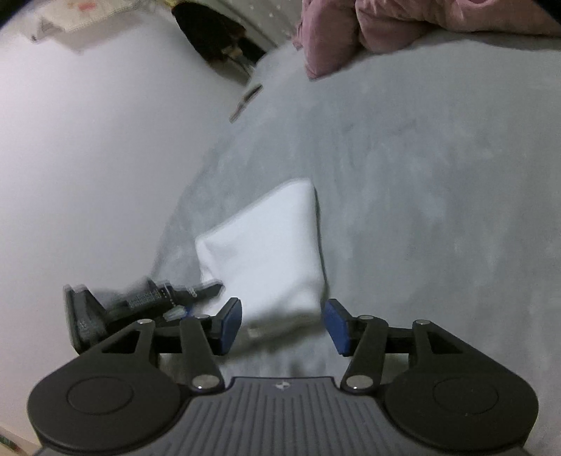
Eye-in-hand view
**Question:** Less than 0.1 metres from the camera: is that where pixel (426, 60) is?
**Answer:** no

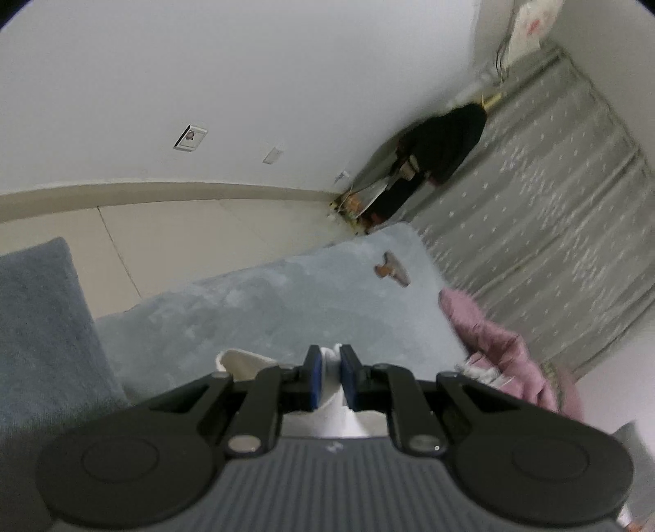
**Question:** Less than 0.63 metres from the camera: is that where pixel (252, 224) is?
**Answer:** no

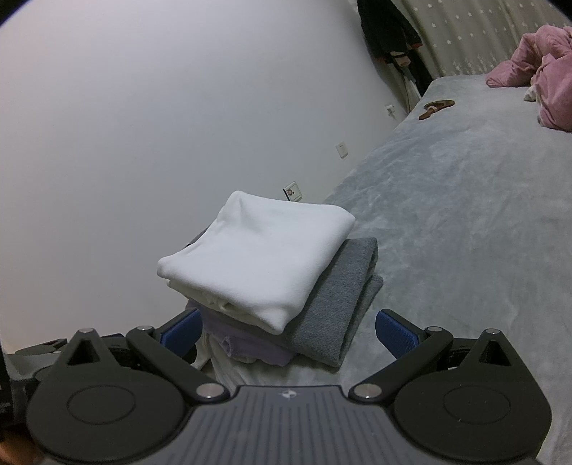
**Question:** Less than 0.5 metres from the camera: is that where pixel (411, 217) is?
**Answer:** yes

